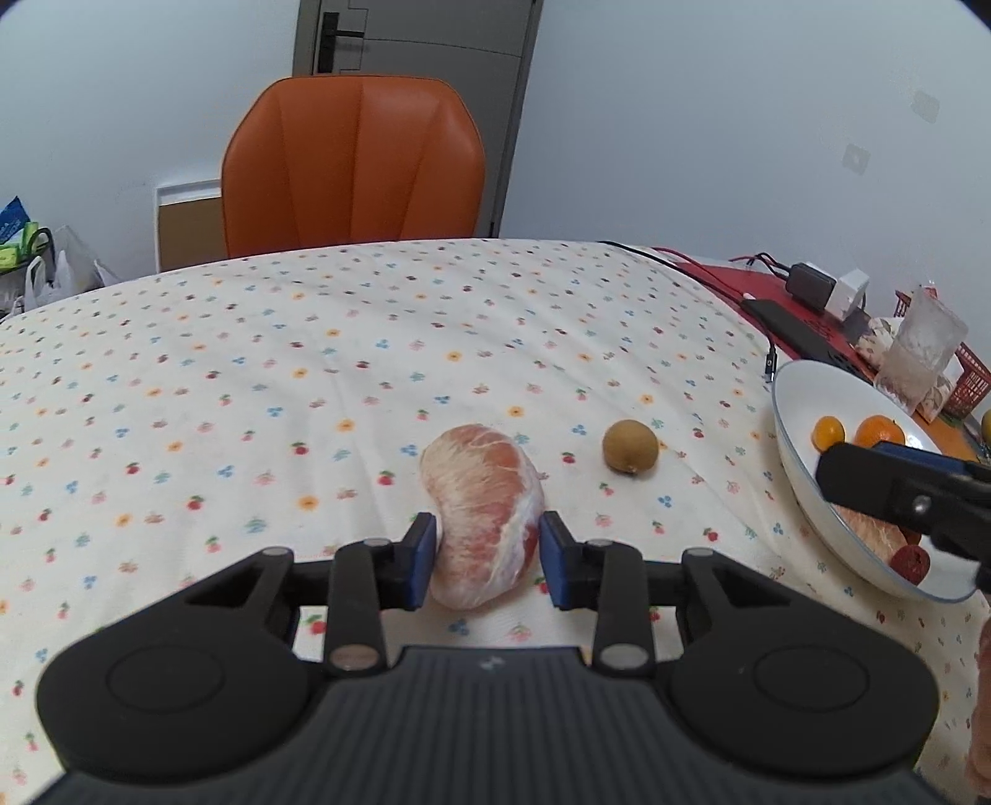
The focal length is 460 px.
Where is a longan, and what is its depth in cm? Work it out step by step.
Pixel: (629, 446)
Endpoints: (626, 474), (635, 420)
Size in the image = sqrt((635 - 626)**2 + (474 - 420)**2) = 55 px
Physical size ~ 2.7 cm
Depth = focal length * physical size / size in the image = 460 * 2.7 / 55 = 22.6 cm
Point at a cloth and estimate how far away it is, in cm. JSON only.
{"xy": [247, 384], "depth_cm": 22.6}
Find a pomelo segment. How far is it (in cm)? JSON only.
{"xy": [482, 507], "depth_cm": 14.7}
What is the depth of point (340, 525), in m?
0.174
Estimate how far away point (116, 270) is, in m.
1.268
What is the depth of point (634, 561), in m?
0.093
